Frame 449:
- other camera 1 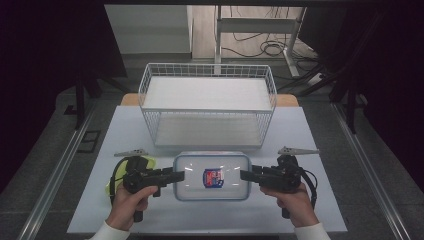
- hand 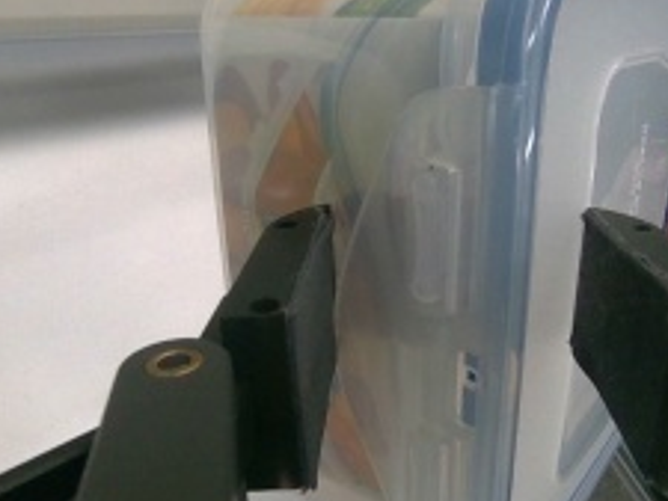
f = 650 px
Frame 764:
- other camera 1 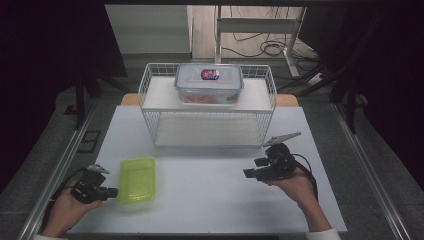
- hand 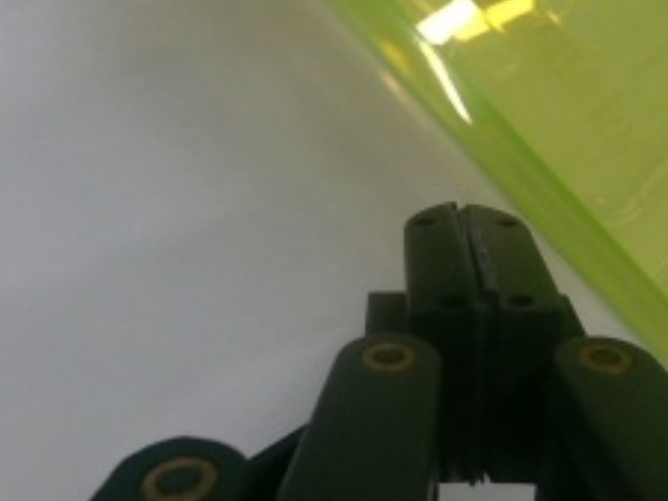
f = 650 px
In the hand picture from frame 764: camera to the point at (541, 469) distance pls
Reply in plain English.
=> 8.1 centimeters.
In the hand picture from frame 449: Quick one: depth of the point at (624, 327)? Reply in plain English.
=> The point at (624, 327) sits about 9.3 centimeters away.
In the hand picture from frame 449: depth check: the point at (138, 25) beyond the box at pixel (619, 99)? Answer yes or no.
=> yes
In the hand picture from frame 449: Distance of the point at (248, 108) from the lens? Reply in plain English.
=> 15.7 centimeters, roughly.
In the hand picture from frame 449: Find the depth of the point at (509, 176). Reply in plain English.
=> Its depth is about 10.3 centimeters.
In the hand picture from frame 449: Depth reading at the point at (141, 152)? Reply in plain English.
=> Around 28.8 centimeters.
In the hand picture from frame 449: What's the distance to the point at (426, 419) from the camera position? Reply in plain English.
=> 13.4 centimeters, roughly.
